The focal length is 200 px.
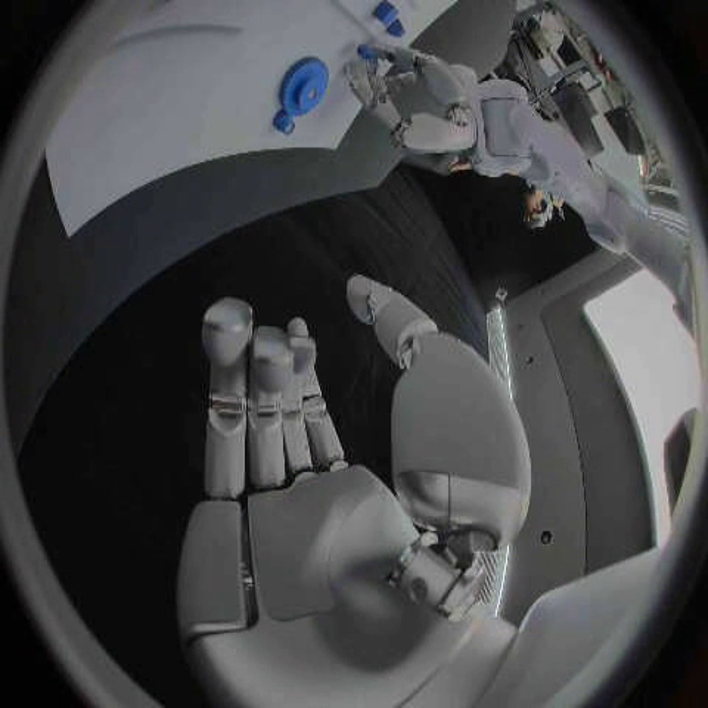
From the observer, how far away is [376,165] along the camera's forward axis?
524mm

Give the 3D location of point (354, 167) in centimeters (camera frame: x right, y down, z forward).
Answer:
(1.7, -39.3, 43.6)

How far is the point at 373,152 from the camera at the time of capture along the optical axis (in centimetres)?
42.6

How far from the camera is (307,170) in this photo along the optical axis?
30.9 cm

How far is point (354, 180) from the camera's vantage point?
0.511 meters

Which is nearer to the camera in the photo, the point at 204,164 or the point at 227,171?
the point at 204,164

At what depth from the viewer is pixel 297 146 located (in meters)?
0.225

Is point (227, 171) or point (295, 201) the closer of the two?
point (227, 171)

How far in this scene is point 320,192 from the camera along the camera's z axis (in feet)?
1.392

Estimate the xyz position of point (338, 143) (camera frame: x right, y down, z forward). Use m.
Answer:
(-0.019, -0.321, 0.298)

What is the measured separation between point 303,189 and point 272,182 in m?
0.110

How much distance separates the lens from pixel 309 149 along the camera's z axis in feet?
0.859

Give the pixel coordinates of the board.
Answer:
[146,103]

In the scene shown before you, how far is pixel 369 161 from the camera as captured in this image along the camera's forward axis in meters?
0.460

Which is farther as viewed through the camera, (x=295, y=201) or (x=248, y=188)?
(x=295, y=201)

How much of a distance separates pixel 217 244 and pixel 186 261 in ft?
0.206

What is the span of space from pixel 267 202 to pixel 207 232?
12.1 cm

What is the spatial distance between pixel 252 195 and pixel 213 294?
143 mm
